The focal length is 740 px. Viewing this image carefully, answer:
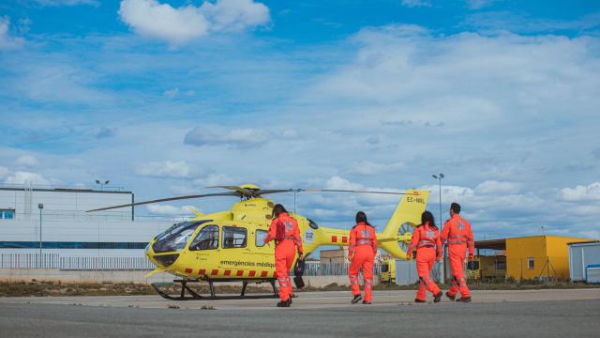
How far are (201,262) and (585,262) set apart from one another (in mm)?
28341

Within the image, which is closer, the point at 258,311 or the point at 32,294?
the point at 258,311

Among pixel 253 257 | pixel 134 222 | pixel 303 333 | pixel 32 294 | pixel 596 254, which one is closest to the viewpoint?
pixel 303 333

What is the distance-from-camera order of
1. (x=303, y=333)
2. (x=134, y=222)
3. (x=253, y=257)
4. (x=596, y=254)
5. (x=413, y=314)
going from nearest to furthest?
1. (x=303, y=333)
2. (x=413, y=314)
3. (x=253, y=257)
4. (x=596, y=254)
5. (x=134, y=222)

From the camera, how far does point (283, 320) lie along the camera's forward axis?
9891 millimetres

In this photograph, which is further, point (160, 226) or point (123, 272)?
point (160, 226)

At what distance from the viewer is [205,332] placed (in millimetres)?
8344

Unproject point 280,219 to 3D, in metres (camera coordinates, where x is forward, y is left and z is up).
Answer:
(14.41, 0.38, -0.98)

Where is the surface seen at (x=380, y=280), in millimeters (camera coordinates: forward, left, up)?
(50188, -5471, -7583)

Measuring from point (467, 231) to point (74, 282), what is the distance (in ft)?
101

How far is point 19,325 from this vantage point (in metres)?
9.22

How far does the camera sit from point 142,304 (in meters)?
16.4

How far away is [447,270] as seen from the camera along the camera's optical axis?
164 feet

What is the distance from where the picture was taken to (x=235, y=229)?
66.0ft

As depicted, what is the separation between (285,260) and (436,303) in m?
3.18

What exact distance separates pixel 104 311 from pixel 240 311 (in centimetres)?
226

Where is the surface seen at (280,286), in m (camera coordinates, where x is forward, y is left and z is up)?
(14.05, 0.37, -2.25)

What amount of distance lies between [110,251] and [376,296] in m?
51.5

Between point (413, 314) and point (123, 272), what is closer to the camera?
point (413, 314)

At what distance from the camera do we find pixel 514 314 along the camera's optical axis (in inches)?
411

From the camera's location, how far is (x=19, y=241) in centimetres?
6588

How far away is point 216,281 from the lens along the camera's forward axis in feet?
65.9

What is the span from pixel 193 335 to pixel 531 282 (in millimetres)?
34667
